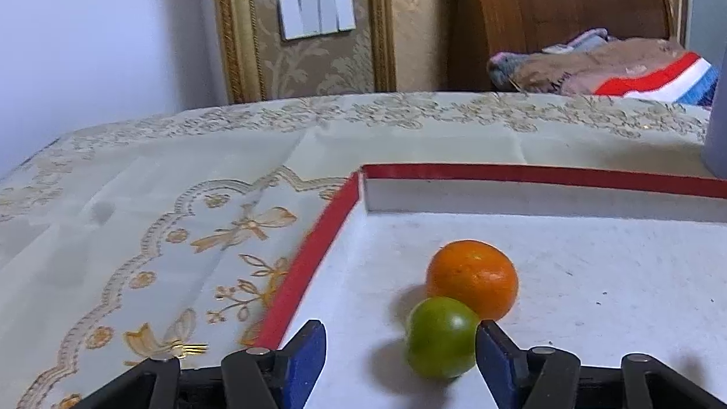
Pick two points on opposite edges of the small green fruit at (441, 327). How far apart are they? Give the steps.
Physical size ≈ 3.4 cm
Opposite edges: (436, 379), (445, 298)
Size in the image = sqrt((445 - 436)^2 + (379 - 298)^2) = 81 px
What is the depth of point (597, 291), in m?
0.22
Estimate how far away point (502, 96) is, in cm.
54.1
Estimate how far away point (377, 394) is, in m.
0.17
